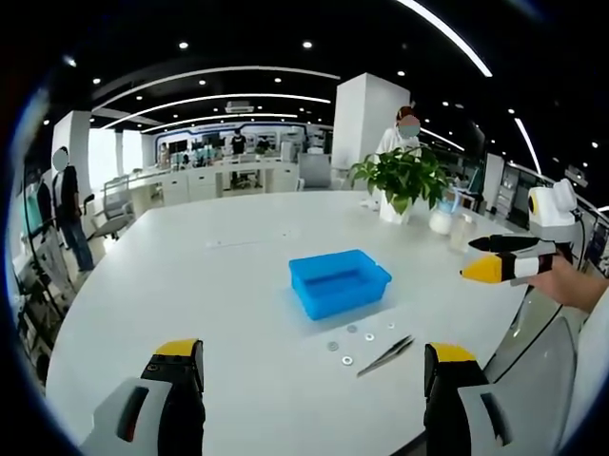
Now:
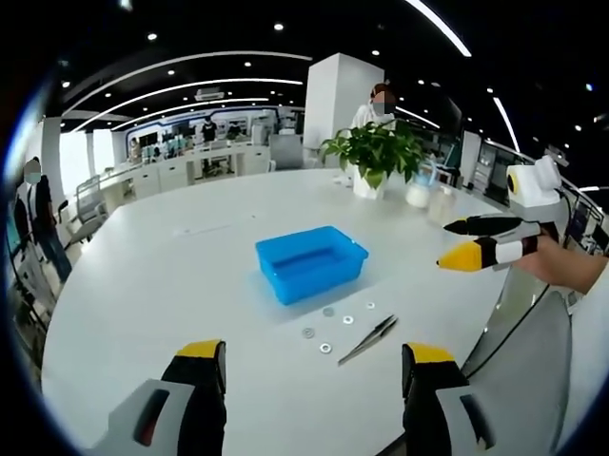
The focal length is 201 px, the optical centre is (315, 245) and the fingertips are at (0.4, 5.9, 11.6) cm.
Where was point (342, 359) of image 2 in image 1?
[361, 371]
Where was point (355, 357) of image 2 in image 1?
[373, 370]
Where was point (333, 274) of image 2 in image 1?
[358, 294]
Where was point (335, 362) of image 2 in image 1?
[355, 373]
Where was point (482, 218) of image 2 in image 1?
[504, 237]
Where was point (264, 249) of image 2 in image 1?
[296, 267]
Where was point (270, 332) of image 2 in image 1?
[296, 344]
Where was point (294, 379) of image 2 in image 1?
[316, 387]
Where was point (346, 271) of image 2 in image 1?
[370, 292]
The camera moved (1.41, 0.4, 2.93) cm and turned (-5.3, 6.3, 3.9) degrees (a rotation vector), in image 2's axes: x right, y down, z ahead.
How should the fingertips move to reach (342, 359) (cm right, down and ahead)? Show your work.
Same point in image 1: (361, 371)
Lens distortion: too large to triangulate
Depth by eye: about 22.8 cm
Right of the camera: about 3.5 cm
Down from the camera: about 14.7 cm
Offset = (right, down, depth) - fingertips = (3.5, 14.7, 22.8) - (0.4, 5.9, 11.6) = (3.1, 8.8, 11.2) cm
If I closed now, would that point be between the fingertips? no
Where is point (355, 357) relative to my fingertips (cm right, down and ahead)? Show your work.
Same point in image 1: (373, 370)
Lens distortion: too large to triangulate
Depth by eye: about 23.1 cm
Right of the camera: about 5.3 cm
Down from the camera: about 14.7 cm
Offset = (right, down, depth) - fingertips = (5.3, 14.7, 23.1) - (0.4, 5.9, 11.6) = (4.9, 8.8, 11.5) cm
If I closed now, would that point be between the fingertips? no
